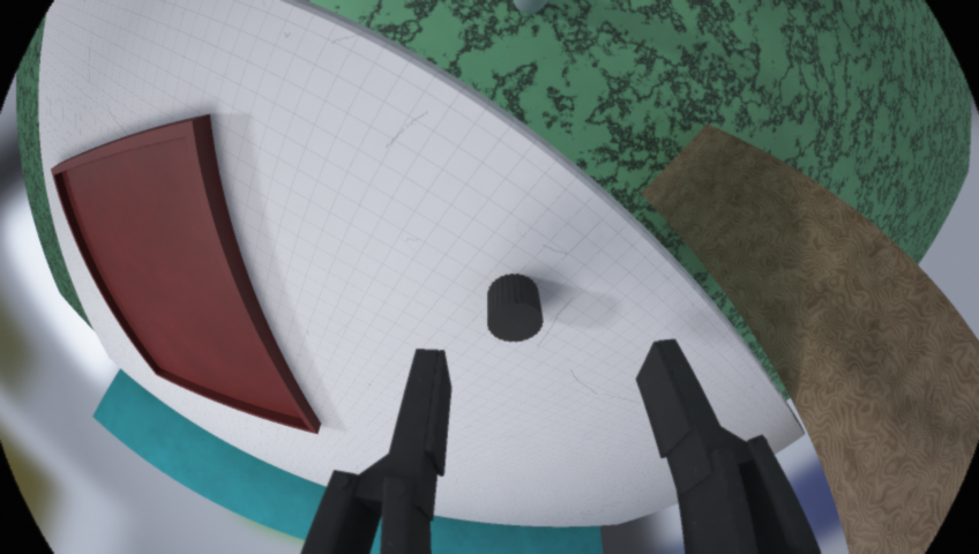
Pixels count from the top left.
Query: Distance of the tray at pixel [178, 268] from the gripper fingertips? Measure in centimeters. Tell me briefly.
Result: Approximately 25.9 cm.
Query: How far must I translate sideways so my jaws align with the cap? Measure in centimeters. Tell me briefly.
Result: From here, 1.0 cm to the left.
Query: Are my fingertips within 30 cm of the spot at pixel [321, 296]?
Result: Yep
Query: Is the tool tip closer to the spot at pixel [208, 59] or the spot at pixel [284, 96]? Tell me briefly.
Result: Nearer: the spot at pixel [284, 96]
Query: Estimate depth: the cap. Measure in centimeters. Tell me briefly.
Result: Close to 14.8 cm.
